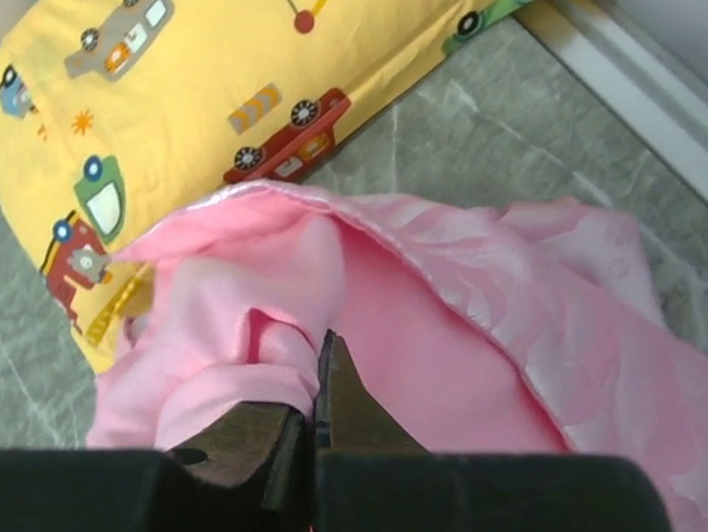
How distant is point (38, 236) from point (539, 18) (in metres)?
0.406

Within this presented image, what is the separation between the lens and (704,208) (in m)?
0.341

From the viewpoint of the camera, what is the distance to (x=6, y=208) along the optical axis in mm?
476

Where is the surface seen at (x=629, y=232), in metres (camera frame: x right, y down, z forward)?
(0.140, -0.017, 0.300)

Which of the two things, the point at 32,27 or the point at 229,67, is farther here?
the point at 32,27

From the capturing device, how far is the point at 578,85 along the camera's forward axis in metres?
0.381

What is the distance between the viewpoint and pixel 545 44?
1.319 ft

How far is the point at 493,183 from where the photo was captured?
393mm

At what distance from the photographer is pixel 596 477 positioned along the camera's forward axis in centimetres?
3.3

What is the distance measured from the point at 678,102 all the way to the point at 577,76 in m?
0.063

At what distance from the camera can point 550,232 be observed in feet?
0.992

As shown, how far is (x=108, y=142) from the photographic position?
0.416 meters

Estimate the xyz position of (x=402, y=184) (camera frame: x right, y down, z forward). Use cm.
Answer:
(3.4, -5.8, 41.9)

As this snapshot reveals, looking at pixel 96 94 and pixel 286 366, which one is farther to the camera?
pixel 96 94

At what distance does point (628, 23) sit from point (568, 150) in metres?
0.101

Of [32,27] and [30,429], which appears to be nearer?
[32,27]

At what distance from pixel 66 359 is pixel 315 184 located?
0.284 m

